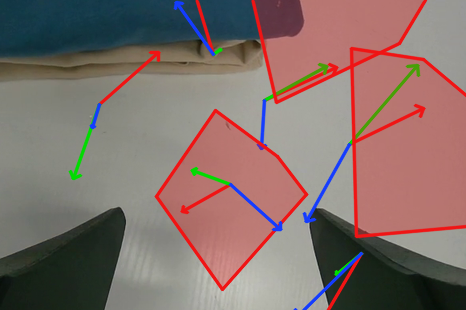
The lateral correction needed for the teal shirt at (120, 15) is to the left.
